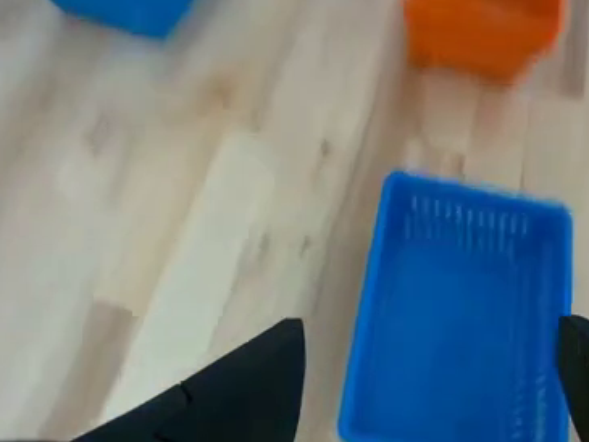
**Question:** Estimate how far from the lens the spot at pixel (x=197, y=37) is.
**Answer:** 0.435 meters

**Question:** Estimate the camera's range to the spot at pixel (x=567, y=170).
**Answer:** 0.377 meters

**Question:** camera to the spot at pixel (x=368, y=12) distance pls
**Answer:** 0.447 meters

**Question:** How far is the spot at pixel (x=534, y=363) from where the picture was taken?
**Answer:** 0.291 meters

**Question:** Tell me if the spot at pixel (x=418, y=286) is nearer to the camera than 0.7 meters. (yes/no)
**Answer:** Yes

**Question:** Distance of the spot at pixel (x=213, y=252) from the lens?
**Answer:** 0.355 meters

**Question:** Quick one: depth of the spot at pixel (x=341, y=105)?
**Answer:** 0.405 meters

